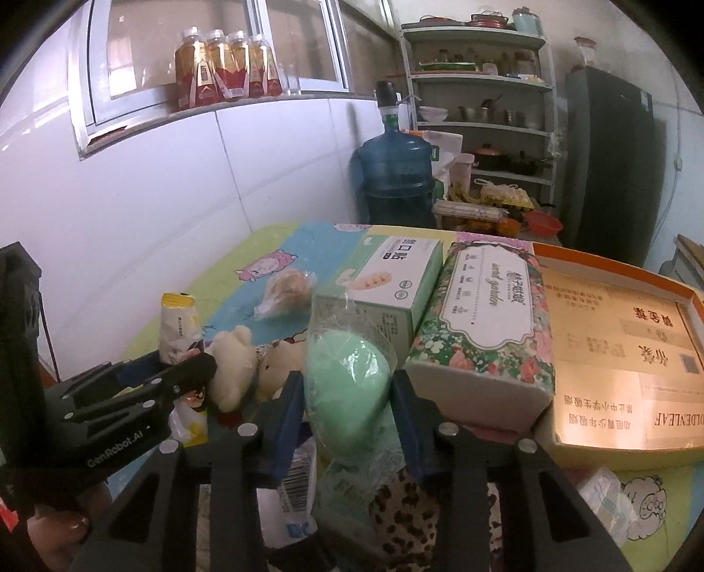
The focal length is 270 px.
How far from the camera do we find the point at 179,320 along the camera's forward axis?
0.145 m

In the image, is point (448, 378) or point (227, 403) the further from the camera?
point (227, 403)

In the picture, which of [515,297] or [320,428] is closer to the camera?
[320,428]

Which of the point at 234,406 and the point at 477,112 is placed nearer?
the point at 234,406

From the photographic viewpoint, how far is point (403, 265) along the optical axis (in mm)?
174

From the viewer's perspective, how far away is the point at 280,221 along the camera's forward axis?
1.896ft

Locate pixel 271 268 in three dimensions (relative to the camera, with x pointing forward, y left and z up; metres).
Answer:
(0.351, 0.104, 0.052)

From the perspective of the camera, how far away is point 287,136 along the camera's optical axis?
536 millimetres

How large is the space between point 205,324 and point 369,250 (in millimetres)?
206

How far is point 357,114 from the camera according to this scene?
82.4 centimetres

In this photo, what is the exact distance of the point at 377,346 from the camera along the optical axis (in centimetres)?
11.8

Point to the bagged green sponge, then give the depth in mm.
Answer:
(348, 392), 103 mm

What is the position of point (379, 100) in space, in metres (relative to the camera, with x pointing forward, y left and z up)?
(0.704, -0.102, 0.691)

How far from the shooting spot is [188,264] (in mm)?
381

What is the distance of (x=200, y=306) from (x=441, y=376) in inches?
11.93

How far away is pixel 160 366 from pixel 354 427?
0.145 meters

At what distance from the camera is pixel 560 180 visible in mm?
1340

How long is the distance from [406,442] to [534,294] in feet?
0.440
